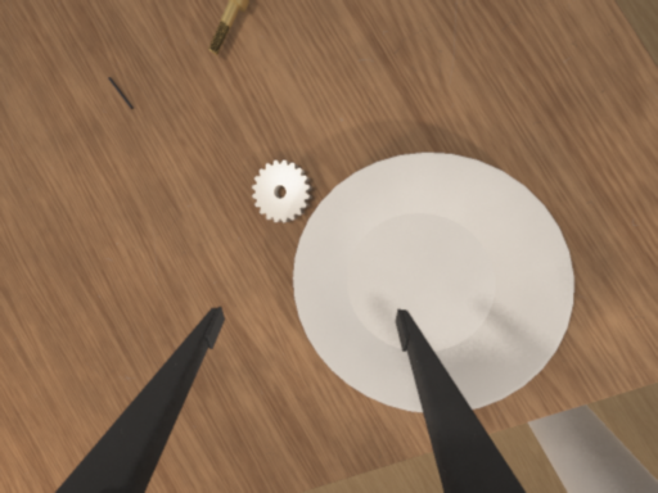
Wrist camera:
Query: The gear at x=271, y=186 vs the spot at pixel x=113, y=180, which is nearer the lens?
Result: gear at x=271, y=186
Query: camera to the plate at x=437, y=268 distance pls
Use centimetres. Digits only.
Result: 24.0
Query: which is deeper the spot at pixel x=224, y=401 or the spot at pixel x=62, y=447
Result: spot at pixel x=62, y=447
